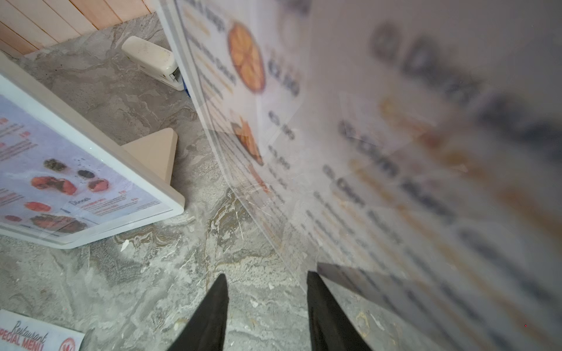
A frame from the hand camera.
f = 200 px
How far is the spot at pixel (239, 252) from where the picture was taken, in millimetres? Approximately 185 millimetres.
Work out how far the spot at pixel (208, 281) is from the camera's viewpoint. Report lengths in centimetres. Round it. About 18 centimetres.
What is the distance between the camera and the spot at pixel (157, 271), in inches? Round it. I'd estimate 8 inches.
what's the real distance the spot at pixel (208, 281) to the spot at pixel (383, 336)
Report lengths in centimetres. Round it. 15 centimetres or so.
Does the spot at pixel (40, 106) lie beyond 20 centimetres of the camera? no
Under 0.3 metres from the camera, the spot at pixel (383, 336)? yes
